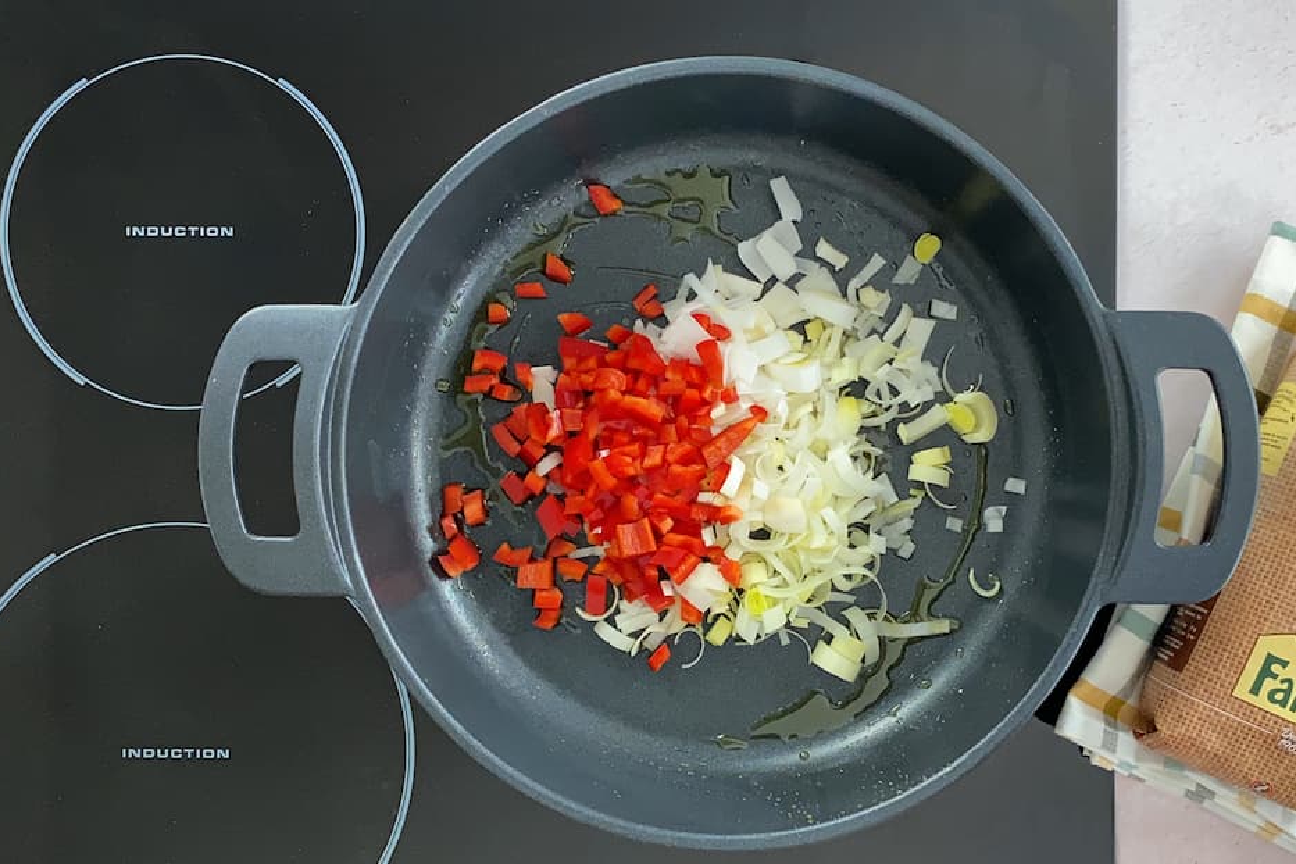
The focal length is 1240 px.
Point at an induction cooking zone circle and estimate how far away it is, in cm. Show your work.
Position in the image: (171, 221)
Endpoints: (18, 314), (332, 127)
Span in pixels = sqrt((332 - 18)**2 + (314 - 127)**2) = 365 px
Actual span ~ 15.0 cm
Depth = focal length * actual span / span in pixels = 1240 * 15.0 / 365 = 51.0 cm
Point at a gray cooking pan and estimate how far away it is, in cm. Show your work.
Position in the image: (734, 692)
Endpoints: (200, 442), (1250, 459)
Span in pixels = sqrt((1250 - 200)**2 + (459 - 442)**2) = 1050 px
Actual span ~ 45.2 cm
Depth = focal length * actual span / span in pixels = 1240 * 45.2 / 1050 = 53.4 cm
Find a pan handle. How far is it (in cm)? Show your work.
Position in the image: (1235, 475)
Endpoints: (1185, 313), (1185, 599)
Span in pixels = 599 - 313 = 286 px
Actual span ~ 10.4 cm
Depth = focal length * actual span / span in pixels = 1240 * 10.4 / 286 = 45.1 cm
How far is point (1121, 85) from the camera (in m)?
0.526
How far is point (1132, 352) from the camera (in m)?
0.455
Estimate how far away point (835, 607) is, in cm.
53.7
